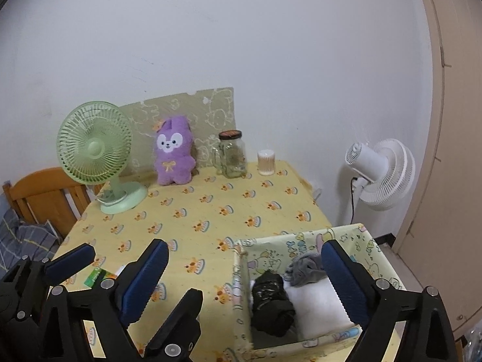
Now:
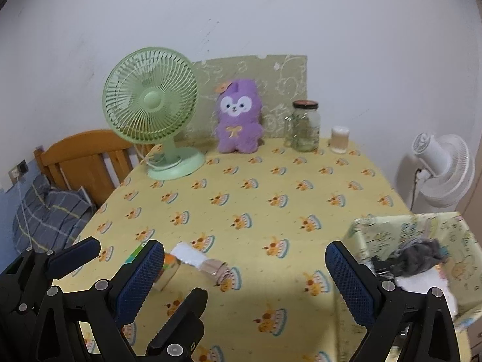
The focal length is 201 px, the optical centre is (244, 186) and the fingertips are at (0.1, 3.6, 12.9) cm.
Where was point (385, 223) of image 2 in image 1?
[266, 243]
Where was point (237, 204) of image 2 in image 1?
[168, 232]
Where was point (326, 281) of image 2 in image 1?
[232, 291]
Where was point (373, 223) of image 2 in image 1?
[252, 244]
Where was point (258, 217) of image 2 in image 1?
[183, 242]
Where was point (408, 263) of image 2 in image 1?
[293, 276]
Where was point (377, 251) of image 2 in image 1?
[270, 266]
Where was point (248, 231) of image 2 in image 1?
[174, 253]
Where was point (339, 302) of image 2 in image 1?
[237, 308]
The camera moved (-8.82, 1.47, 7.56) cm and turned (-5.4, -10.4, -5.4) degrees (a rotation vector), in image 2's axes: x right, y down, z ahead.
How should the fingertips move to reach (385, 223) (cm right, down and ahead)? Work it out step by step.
Match in image 1: (266, 243)
Lens distortion: too large to triangulate
Estimated depth ~ 18.2 cm
Right of the camera ~ 15.9 cm
Down from the camera ~ 4.2 cm
From the fingertips = (right, down, depth) - fingertips = (15.9, 4.2, 18.2) - (0.1, 3.6, 12.9) = (15.8, 0.6, 5.3) cm
If I closed now, would that point be between the fingertips? no
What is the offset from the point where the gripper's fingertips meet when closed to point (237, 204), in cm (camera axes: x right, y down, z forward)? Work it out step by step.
Match in image 1: (168, 232)
Lens distortion: too large to triangulate
Estimated depth ~ 39.0 cm
Right of the camera = (x - centre x) * depth / focal length = (237 - 244) * 39.0 / 201 = -1.4 cm
Down from the camera = (y - centre y) * depth / focal length = (204 - 186) * 39.0 / 201 = 3.5 cm
From the fingertips = (right, down, depth) - fingertips = (-1.4, 3.5, 39.0) - (0.1, 3.6, 12.9) = (-1.5, -0.1, 26.1) cm
If I closed now, would that point be between the fingertips? no
